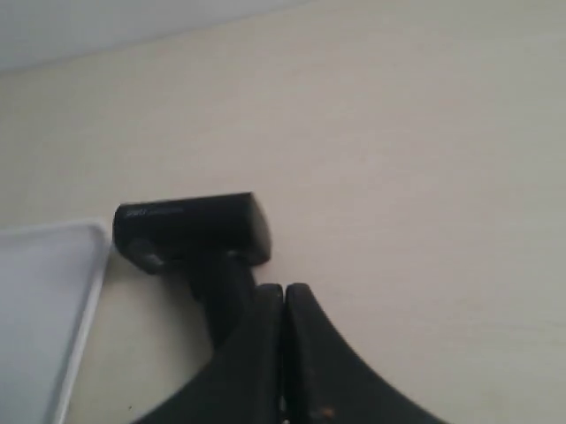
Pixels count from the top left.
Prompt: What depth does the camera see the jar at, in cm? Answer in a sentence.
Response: I don't see a jar.

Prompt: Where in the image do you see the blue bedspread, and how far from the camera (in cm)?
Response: I don't see a blue bedspread.

